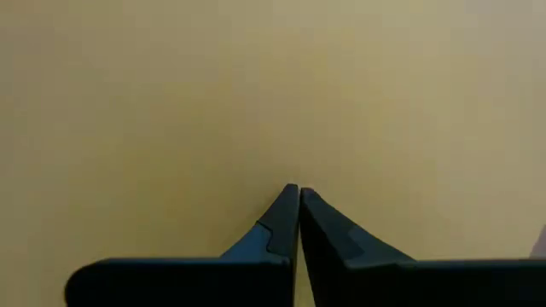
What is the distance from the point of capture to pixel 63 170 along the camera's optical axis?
10.1 centimetres

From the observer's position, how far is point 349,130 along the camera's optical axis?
12.3 cm

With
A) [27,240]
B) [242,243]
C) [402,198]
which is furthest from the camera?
[402,198]

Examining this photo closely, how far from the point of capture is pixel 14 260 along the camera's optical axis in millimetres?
97

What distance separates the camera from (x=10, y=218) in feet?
0.318

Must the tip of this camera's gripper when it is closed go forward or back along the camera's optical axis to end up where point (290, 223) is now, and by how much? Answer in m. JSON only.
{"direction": "back", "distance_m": 0.035}

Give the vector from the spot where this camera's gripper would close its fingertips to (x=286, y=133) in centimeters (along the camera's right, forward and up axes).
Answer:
(-0.5, 0.9, 2.8)

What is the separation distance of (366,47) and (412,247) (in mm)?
95

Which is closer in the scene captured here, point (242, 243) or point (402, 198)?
point (242, 243)

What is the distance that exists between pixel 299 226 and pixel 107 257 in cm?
7.4

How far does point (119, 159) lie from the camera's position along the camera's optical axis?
0.104 meters

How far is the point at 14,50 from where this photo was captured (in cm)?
10.0

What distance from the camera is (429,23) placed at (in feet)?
0.442

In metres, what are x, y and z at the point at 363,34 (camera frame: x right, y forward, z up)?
(0.042, 0.127, 0.056)

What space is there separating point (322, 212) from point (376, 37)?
0.301ft

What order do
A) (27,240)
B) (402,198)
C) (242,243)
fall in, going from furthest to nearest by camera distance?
1. (402,198)
2. (27,240)
3. (242,243)

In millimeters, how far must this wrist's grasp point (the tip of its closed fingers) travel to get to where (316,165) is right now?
19

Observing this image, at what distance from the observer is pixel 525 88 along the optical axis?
0.472ft

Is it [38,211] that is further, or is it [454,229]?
[454,229]

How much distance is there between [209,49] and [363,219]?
9.8cm

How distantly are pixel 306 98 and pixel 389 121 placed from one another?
4.1 centimetres

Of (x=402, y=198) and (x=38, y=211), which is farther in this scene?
(x=402, y=198)

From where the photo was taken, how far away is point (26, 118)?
100 millimetres

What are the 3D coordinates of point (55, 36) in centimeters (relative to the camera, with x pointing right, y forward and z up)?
(-8.2, 10.2, 4.4)

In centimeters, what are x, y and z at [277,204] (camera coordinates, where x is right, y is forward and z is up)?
(0.1, 8.9, -1.6)

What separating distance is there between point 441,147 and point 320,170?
0.206 feet

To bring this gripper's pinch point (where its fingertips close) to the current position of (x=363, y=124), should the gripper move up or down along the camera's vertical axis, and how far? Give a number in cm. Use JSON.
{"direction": "up", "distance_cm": 3.2}
